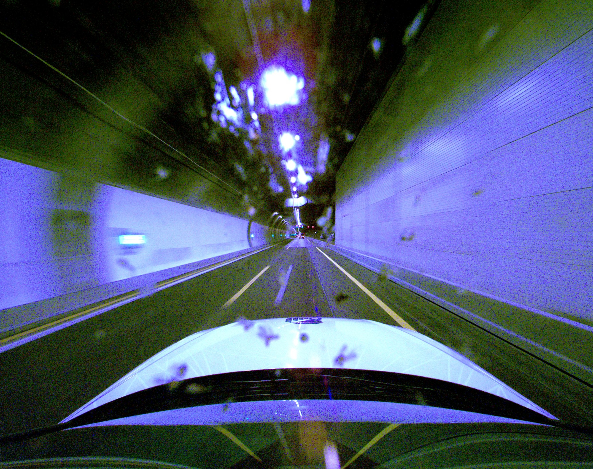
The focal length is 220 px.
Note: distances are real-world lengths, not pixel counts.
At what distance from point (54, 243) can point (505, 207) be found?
32.9 ft

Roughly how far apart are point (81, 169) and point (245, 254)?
11834 mm

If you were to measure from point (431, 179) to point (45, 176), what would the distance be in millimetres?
9804

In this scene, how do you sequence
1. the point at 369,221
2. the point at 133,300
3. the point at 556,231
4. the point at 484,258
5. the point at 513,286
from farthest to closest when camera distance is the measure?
1. the point at 369,221
2. the point at 133,300
3. the point at 484,258
4. the point at 513,286
5. the point at 556,231

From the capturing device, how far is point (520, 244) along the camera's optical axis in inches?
148

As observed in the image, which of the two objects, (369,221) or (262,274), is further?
(369,221)

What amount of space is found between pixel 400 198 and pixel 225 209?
12817mm

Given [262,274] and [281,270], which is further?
[281,270]

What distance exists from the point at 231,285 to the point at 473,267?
627 cm

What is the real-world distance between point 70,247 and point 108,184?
2.09 metres

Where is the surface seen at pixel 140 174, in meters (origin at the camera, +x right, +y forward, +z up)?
(-5.70, 7.89, 2.04)

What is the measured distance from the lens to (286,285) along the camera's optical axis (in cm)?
661

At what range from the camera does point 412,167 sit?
7.39 metres

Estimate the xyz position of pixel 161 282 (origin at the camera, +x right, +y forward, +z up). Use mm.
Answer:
(-4536, 7228, -1595)

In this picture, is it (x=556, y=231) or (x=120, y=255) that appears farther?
(x=120, y=255)

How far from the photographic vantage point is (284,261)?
12750mm

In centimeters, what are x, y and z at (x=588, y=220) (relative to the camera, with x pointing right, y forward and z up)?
(370, 285, 16)

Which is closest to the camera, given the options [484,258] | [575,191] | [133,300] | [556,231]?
[575,191]

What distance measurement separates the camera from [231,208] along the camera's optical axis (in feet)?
59.5

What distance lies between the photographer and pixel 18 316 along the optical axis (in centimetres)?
403

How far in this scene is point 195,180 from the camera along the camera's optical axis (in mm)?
11166

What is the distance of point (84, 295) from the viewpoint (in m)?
5.50

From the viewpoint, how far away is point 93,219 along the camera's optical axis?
656 centimetres
